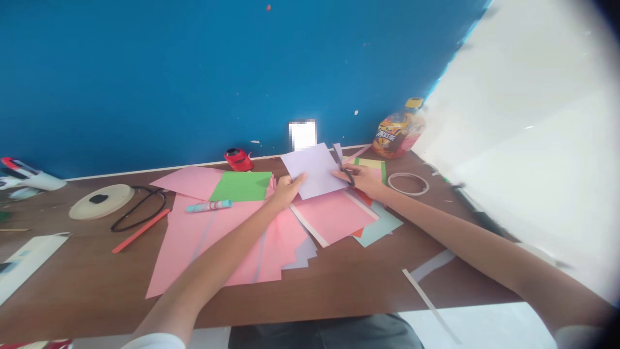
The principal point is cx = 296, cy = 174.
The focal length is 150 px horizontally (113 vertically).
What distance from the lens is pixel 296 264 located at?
0.284 m

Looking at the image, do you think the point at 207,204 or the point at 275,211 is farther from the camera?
the point at 207,204

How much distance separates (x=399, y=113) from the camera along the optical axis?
414mm

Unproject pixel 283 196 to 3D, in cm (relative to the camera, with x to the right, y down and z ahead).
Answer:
(-3.1, 6.8, 35.0)

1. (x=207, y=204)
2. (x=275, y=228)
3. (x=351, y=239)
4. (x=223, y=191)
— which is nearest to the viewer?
(x=351, y=239)

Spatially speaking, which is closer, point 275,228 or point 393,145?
point 275,228

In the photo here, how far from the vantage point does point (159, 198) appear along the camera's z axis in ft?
1.449

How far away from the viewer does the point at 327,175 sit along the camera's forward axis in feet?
1.215

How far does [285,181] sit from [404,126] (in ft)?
1.100

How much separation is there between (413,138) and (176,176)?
2.307 ft

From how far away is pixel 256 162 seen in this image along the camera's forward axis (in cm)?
52.7

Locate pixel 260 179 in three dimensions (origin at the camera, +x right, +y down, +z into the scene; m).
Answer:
(-0.108, 0.022, 0.454)

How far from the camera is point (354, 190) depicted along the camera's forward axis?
38.8cm

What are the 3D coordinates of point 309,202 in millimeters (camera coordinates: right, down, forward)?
(30, 93, 373)

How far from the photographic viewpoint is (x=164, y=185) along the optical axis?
1.492 feet

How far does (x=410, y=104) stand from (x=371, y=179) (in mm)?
245

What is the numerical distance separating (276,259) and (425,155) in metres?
0.528

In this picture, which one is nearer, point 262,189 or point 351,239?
point 351,239

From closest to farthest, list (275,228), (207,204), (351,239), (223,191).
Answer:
(351,239) → (275,228) → (207,204) → (223,191)

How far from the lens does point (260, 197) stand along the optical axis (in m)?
0.413

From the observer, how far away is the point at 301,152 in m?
0.371

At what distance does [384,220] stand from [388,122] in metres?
0.318

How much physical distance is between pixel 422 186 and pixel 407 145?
0.487ft
